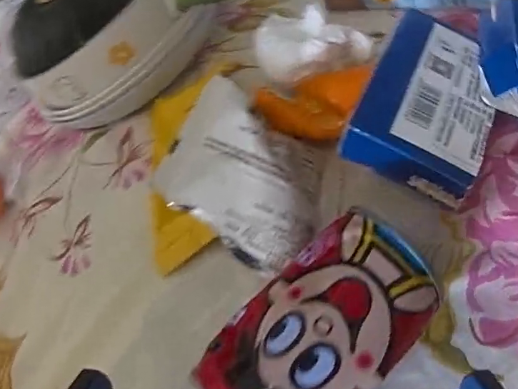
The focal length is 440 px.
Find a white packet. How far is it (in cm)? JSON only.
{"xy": [238, 177], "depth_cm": 18.8}
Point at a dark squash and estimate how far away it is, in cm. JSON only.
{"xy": [89, 12], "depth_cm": 23.4}
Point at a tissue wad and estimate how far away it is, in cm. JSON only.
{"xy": [303, 34], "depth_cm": 22.0}
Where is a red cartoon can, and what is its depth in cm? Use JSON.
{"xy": [324, 327], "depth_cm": 13.2}
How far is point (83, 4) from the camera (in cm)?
23.2
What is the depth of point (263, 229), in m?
0.19
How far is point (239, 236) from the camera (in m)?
0.19
